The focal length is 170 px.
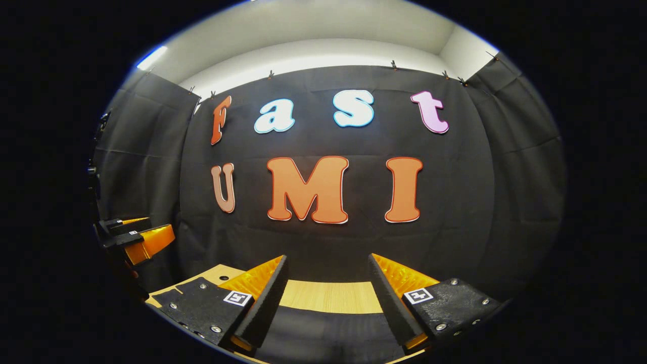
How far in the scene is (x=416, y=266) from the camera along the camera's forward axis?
0.621 m

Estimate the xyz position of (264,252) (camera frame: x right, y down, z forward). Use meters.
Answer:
(-0.299, 0.371, 0.698)

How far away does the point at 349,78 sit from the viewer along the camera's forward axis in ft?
2.258

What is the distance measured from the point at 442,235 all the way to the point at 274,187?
842 mm

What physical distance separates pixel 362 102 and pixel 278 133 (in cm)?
44.1

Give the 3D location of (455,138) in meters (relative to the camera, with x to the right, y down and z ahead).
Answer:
(0.690, -0.286, 0.607)

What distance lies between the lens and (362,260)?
64.1 centimetres

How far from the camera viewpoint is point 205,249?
72.8 centimetres

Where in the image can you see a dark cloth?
(328, 331)

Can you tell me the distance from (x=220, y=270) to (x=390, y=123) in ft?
4.374

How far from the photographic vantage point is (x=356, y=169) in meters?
0.653

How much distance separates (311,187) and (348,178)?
158 millimetres

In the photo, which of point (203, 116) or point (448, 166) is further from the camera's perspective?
point (203, 116)

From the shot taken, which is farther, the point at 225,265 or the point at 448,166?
the point at 225,265

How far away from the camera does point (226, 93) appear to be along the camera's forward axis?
77.1 centimetres

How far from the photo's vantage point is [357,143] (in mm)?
668

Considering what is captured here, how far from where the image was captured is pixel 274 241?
689 mm
